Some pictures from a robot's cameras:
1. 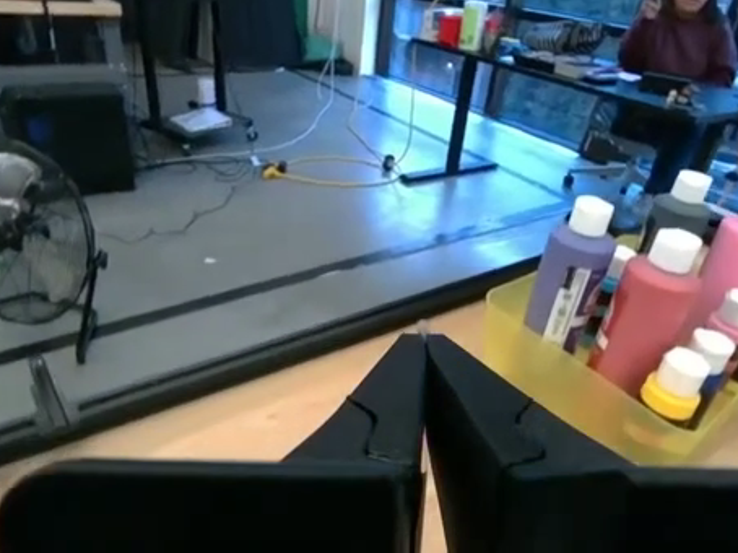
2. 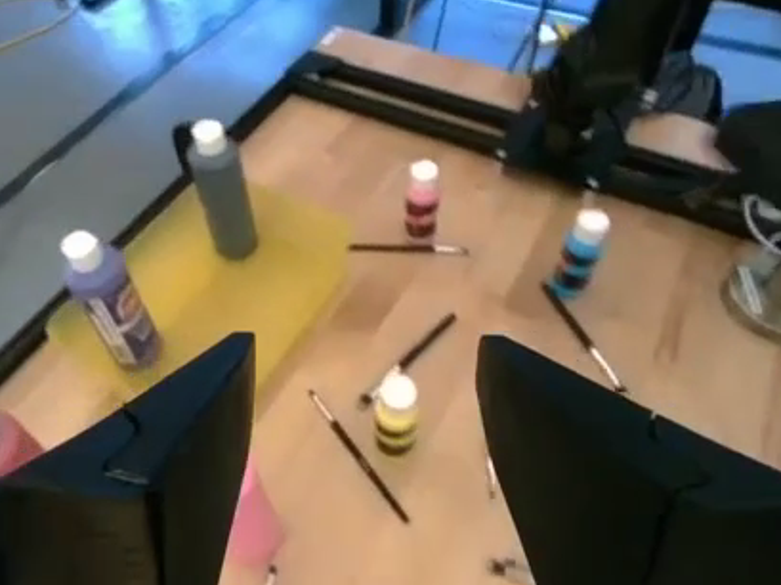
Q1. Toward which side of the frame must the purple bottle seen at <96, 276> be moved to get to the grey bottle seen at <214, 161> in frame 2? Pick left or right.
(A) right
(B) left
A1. (A)

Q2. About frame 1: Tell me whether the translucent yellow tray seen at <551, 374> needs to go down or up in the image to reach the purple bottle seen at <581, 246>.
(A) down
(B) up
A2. (B)

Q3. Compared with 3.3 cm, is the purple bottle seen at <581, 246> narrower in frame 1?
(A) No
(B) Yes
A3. (A)

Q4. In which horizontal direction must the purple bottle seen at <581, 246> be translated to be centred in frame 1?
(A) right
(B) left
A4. (B)

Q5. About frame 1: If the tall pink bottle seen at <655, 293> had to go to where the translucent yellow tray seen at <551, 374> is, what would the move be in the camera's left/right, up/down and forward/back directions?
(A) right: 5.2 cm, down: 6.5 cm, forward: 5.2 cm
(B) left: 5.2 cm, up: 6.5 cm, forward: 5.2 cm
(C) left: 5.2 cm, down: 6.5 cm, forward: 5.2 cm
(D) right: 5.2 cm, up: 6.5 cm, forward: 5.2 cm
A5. (C)

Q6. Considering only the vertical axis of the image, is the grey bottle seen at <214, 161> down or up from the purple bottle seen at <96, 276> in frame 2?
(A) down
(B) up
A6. (B)

